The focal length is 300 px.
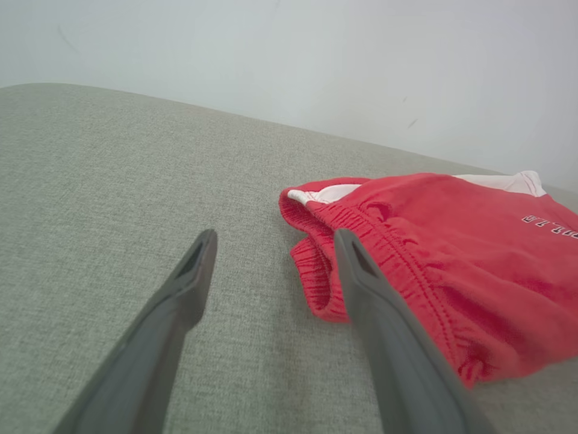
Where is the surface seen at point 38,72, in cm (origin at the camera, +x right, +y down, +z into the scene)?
(-42.9, -24.9, 46.6)

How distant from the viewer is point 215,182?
9.00 inches

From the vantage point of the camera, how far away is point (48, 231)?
0.161 metres

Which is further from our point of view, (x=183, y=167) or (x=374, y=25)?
(x=374, y=25)

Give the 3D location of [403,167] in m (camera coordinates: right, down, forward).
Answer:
(0.131, -0.057, 0.343)

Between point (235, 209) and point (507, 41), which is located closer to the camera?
point (235, 209)

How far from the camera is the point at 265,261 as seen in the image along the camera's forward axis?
0.179 m

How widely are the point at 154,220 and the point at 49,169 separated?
0.098 metres

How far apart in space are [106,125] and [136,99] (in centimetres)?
7.5

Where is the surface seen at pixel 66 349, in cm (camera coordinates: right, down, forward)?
(-10.1, 6.0, 12.0)

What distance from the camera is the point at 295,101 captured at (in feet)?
1.705

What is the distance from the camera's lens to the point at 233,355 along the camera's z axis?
0.445ft

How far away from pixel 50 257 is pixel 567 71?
2.446 ft

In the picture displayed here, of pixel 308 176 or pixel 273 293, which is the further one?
pixel 308 176

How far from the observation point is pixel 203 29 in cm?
45.1

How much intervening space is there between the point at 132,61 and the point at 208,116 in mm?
263

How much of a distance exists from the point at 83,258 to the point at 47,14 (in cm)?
50.6

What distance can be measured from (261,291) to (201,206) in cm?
7.9

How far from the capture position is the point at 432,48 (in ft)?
1.565

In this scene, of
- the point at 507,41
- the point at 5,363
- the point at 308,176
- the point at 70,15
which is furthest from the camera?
the point at 507,41

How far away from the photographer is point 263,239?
19.3 centimetres

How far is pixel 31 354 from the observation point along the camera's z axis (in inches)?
4.53

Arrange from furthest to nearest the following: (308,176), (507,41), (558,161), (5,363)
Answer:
(558,161), (507,41), (308,176), (5,363)
